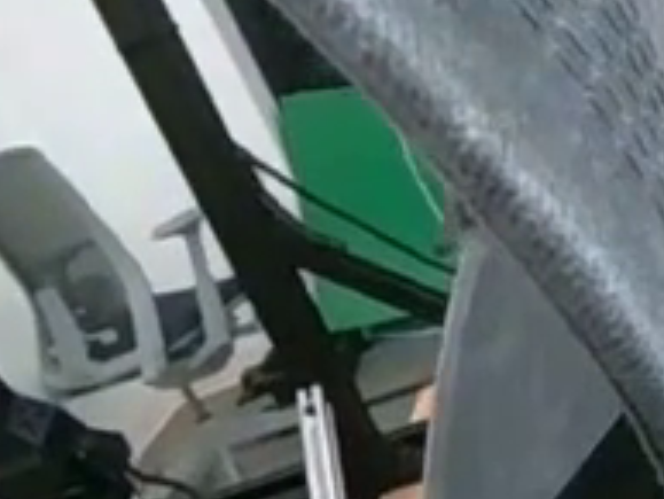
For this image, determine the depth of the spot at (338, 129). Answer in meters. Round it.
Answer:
3.90m
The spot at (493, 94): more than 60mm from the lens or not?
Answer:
yes
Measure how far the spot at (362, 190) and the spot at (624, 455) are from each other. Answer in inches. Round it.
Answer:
148in
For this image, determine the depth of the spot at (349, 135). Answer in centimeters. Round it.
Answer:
388cm
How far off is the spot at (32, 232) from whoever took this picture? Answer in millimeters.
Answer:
3305mm
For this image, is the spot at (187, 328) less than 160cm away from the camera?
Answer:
no
